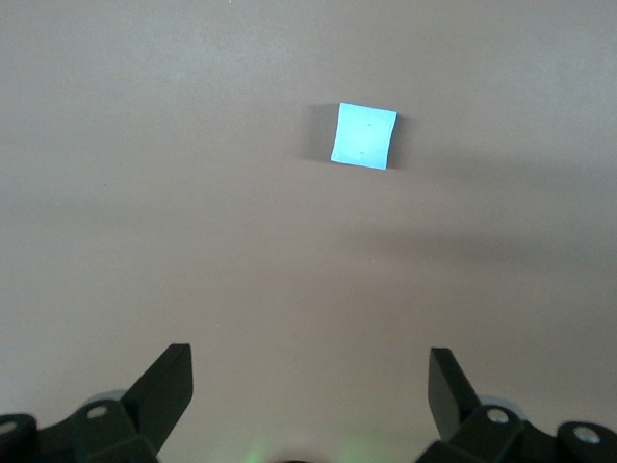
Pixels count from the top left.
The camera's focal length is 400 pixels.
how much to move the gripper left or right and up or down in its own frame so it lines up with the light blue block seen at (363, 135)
3.9 centimetres right, 12.5 centimetres up
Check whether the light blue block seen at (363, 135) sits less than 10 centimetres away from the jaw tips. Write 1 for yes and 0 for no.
0
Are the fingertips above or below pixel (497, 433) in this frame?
above
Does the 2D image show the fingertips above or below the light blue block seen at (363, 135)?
below
